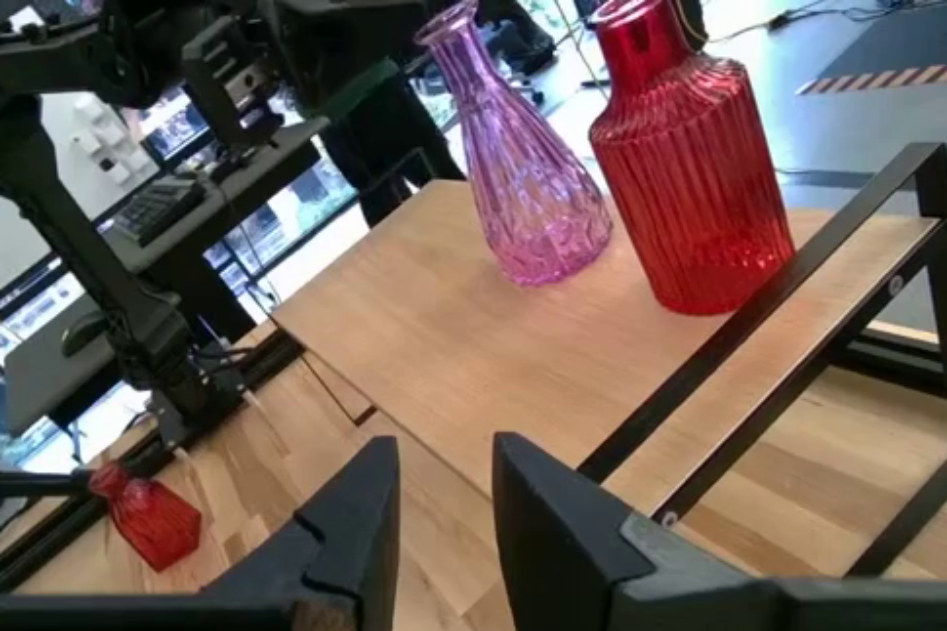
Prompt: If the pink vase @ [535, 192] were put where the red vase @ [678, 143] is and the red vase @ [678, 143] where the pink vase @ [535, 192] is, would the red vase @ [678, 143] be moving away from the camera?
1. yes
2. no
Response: 1.

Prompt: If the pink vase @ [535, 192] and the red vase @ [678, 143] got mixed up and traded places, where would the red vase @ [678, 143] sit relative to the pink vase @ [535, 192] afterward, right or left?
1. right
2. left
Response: 2.

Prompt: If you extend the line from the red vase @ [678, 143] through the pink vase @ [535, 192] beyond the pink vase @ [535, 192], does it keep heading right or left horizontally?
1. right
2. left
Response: 2.

